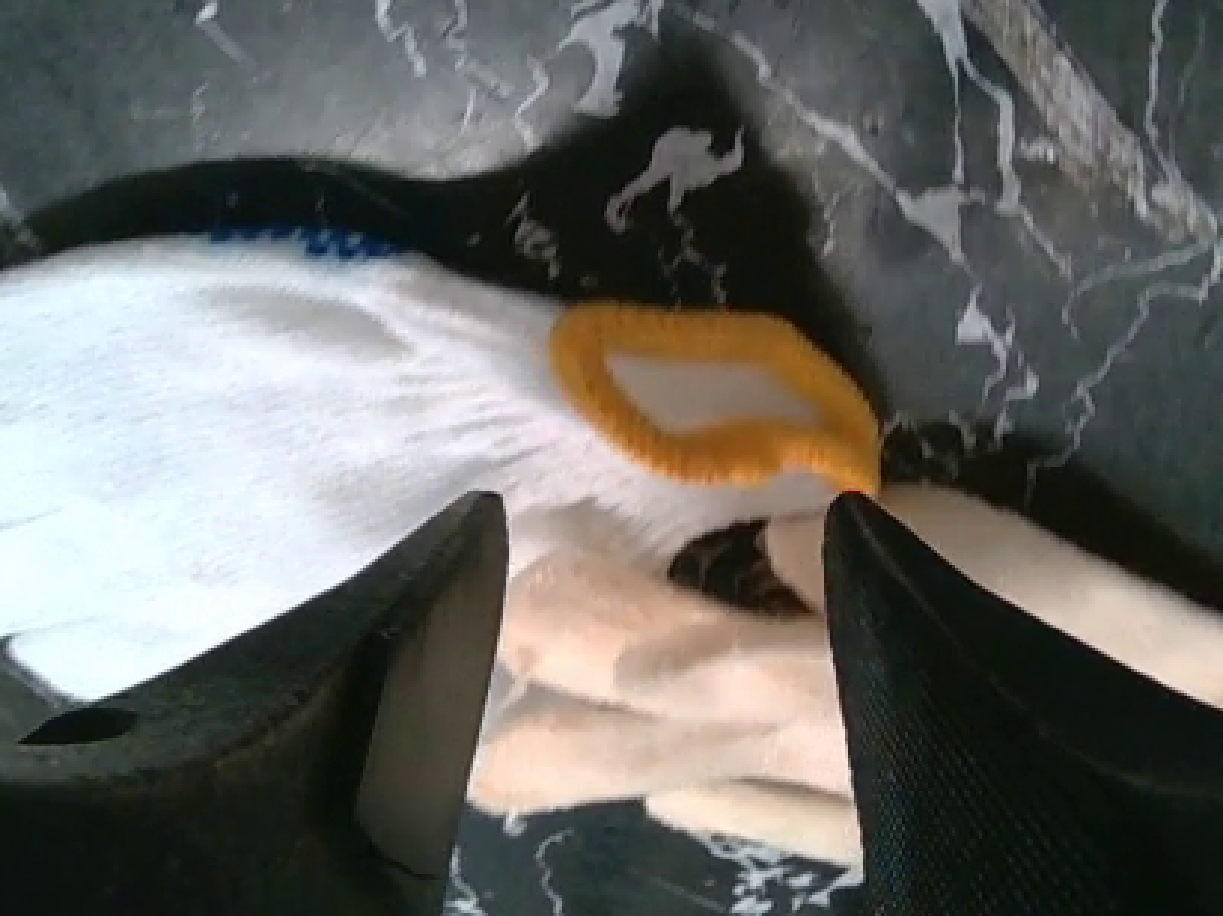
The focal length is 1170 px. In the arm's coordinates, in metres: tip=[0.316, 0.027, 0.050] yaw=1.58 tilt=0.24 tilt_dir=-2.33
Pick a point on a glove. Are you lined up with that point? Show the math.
Glove: at (96, 456)
Where the gripper would land: (668, 498)
Gap right in the image ≈ -0.110 m
Gap up in the image ≈ -0.039 m (as if seen from straight overhead; perspective puts the point's pixel above the landing spot)
Image right, in the arm's axes = (cos(yaw), sin(yaw)) = (cos(1.58), sin(1.58)) = (-0.009, 1.000)
Image up, in the arm's axes = (-sin(yaw), cos(yaw)) = (-1.000, -0.009)
Move = gap right × image right + gap up × image up = -0.110 × (-0.009, 1.000) + (-0.039) × (-1.000, -0.009) = (0.040, -0.110) m
Goal = tip + move = (0.316, 0.027) + (0.040, -0.110) = (0.356, -0.083) m
Length of the move = √(0.040² + (-0.110)²) = 0.117 m
Lined up (within 0.02 m)? 0.117 ≥ 0.02, so no
